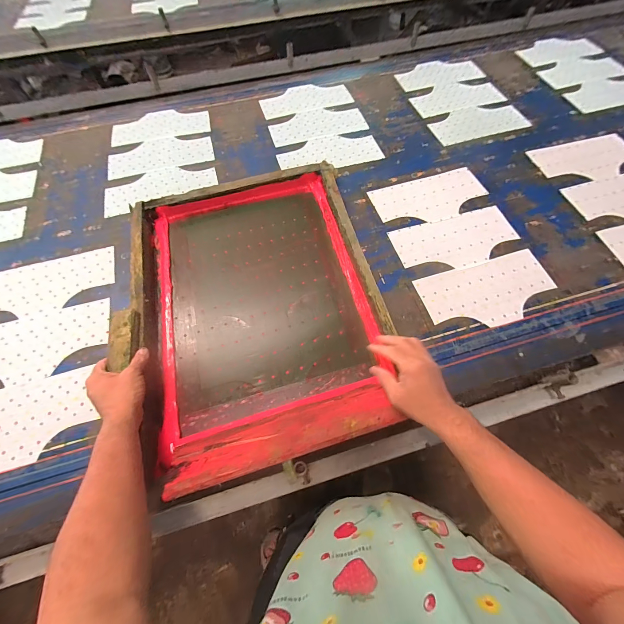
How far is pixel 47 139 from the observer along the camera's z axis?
916 mm

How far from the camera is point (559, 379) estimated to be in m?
0.520

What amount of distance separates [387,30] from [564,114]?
1257 millimetres

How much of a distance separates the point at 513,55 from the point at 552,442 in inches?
66.08

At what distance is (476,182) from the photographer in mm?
797

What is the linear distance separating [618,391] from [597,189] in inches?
48.63

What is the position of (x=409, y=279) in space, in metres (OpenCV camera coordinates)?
(0.229, -0.076, 0.668)

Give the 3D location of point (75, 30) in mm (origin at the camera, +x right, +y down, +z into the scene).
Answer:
(-1168, -1387, 1408)

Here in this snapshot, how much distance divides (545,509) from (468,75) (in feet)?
4.445

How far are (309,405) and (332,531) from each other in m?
0.192

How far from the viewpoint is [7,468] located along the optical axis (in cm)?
51.9

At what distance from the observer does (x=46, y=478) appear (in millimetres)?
512

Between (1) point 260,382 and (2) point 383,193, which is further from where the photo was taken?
(2) point 383,193

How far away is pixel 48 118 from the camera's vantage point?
3.441 ft

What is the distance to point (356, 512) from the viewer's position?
0.402m

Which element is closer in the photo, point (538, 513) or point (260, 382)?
point (538, 513)

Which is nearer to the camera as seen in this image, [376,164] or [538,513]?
[538,513]

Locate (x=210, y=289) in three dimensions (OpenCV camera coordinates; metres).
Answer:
(-0.238, -0.052, 0.668)

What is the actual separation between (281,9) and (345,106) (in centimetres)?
91.1

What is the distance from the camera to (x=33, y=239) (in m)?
0.757

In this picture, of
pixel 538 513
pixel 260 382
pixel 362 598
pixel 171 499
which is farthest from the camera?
pixel 260 382

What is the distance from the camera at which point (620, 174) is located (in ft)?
2.661

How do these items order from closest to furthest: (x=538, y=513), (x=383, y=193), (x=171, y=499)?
1. (x=538, y=513)
2. (x=171, y=499)
3. (x=383, y=193)
